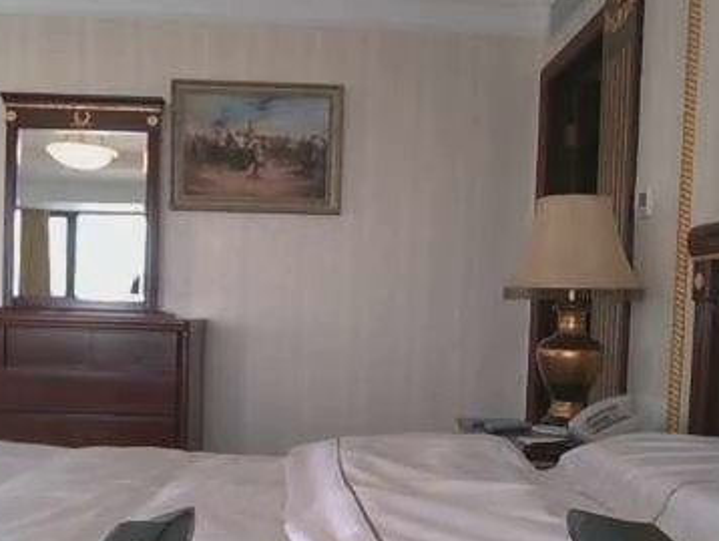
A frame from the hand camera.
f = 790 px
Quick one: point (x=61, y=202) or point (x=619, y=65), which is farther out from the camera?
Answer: Point (x=61, y=202) sits farther back.
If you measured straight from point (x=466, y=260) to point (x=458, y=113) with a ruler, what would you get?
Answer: Straight line: 0.69m.
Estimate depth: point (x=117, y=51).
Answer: About 3.73m.
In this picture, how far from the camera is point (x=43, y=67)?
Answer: That's 3.70m.
